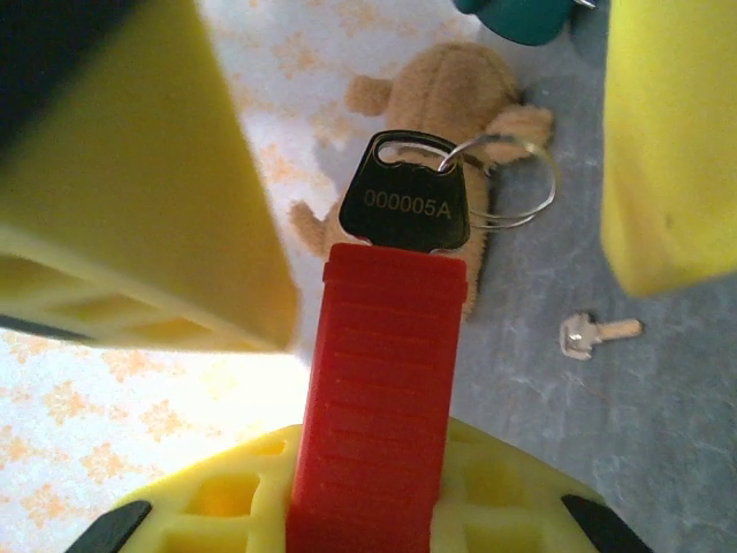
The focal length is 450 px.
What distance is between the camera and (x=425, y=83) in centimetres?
37.3

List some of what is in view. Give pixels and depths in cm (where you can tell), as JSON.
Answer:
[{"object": "red padlock", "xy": [379, 393], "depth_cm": 6.0}, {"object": "dark key", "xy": [404, 207], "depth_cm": 8.4}, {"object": "wire key ring", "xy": [511, 173]}]

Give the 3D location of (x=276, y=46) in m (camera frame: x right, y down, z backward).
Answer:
(-0.107, -0.289, -0.563)

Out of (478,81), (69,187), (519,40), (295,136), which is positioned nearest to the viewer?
(69,187)

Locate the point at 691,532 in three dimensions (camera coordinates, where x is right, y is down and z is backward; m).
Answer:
(0.112, 0.087, -0.153)

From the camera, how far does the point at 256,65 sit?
0.563 m

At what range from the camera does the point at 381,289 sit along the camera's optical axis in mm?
63

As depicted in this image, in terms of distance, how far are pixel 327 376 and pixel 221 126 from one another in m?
0.042

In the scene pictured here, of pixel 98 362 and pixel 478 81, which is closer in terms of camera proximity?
pixel 478 81

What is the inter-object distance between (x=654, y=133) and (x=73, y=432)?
0.709 m

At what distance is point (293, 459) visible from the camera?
0.242 feet

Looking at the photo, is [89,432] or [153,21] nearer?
[153,21]

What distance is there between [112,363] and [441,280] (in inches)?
24.79

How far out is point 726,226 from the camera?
0.170 feet

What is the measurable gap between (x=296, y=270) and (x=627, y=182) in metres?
0.541

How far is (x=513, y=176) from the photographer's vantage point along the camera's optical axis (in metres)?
0.366

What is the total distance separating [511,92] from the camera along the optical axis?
0.369 meters

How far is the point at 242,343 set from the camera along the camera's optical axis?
2.90 inches
